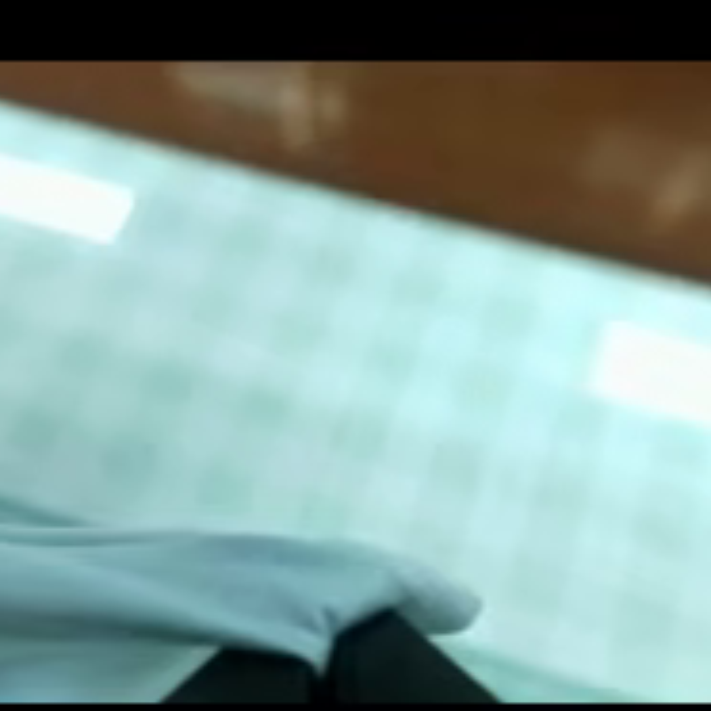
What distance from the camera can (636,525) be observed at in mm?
663

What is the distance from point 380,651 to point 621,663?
0.524 m

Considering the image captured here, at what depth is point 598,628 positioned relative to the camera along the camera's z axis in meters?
0.622

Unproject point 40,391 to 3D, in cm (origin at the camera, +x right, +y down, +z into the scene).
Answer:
(-25.2, 2.9, 69.1)

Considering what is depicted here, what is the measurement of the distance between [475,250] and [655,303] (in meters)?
0.159

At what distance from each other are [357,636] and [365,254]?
64.3 cm

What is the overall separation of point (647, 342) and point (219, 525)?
0.386m

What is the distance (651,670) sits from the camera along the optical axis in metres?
0.609

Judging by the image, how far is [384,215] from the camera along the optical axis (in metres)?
0.806

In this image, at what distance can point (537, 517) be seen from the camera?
66.2 cm

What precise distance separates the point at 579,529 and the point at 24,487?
1.379ft

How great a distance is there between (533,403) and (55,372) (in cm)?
38.7

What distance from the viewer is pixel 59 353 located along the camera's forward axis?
2.330 feet

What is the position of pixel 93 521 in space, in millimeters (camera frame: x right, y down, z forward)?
(-195, 124, 637)

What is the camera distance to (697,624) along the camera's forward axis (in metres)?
0.626

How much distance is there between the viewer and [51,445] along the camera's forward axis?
66.8cm

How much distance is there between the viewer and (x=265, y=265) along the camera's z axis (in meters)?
0.772

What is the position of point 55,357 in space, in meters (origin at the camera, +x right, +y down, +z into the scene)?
(-0.245, 0.001, 0.708)
